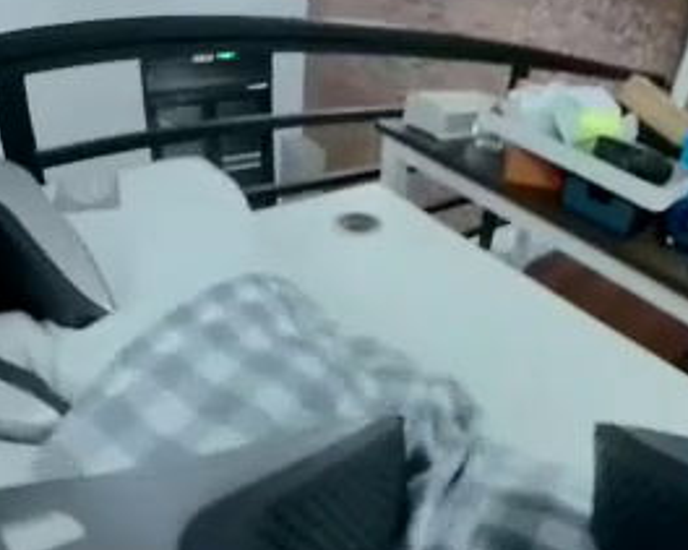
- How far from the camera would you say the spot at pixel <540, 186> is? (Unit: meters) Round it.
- Maybe 0.63 meters.
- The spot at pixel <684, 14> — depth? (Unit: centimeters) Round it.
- The depth is 149 centimeters.
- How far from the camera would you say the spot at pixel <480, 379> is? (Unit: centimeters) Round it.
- Estimated at 30 centimeters.
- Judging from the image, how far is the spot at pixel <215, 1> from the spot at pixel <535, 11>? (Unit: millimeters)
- Roughly 4548 millimeters in a straight line.
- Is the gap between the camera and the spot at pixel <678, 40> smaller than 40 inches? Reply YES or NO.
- NO
